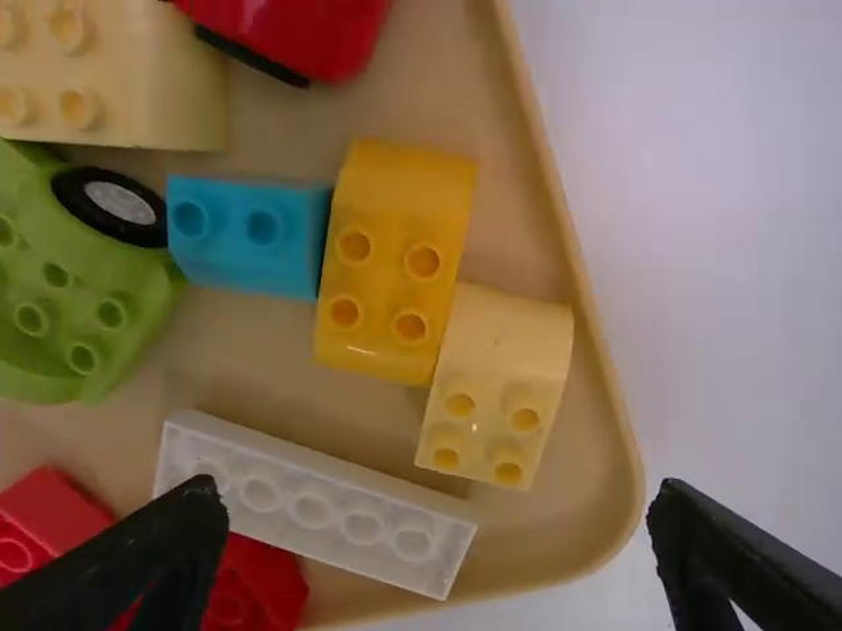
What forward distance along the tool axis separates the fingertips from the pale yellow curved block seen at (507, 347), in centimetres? 4.0 centimetres
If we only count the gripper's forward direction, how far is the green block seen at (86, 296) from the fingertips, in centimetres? 5.0 centimetres
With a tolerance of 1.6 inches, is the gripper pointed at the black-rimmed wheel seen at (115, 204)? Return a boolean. false
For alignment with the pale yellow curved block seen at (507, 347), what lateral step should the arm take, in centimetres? right: 1.8 centimetres
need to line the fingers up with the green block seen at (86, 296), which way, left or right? left
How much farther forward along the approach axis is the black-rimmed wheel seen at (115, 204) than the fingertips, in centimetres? 5.9 centimetres
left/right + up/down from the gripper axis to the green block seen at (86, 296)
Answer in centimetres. left: 8.9 centimetres / up: 2.1 centimetres
